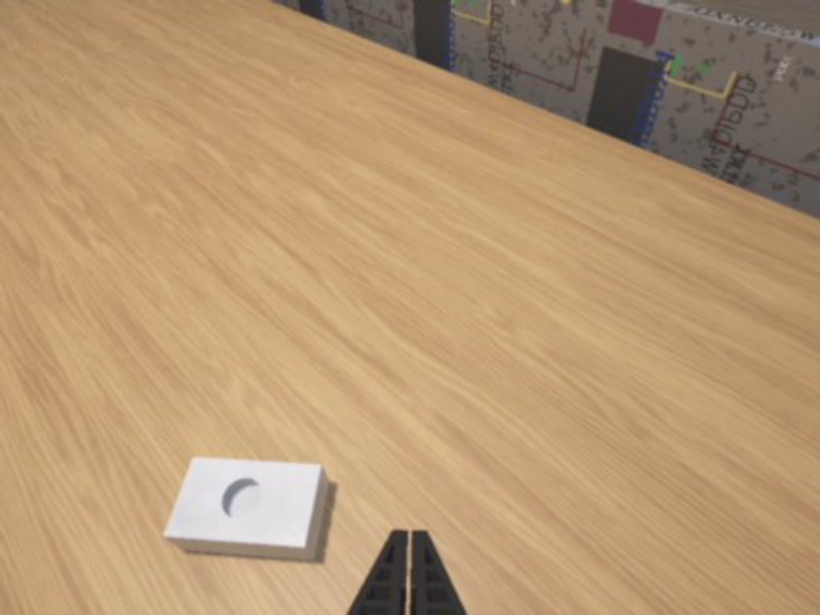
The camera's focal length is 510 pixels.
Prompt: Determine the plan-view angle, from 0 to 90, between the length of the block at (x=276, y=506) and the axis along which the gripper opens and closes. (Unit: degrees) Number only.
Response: 3

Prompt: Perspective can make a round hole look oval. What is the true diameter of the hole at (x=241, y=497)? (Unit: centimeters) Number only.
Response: 2.2

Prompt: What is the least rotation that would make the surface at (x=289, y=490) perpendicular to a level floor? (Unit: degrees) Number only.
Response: 90

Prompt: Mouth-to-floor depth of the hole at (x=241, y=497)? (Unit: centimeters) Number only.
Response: 0.9

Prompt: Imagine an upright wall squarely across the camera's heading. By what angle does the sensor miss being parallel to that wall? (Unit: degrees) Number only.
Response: 49

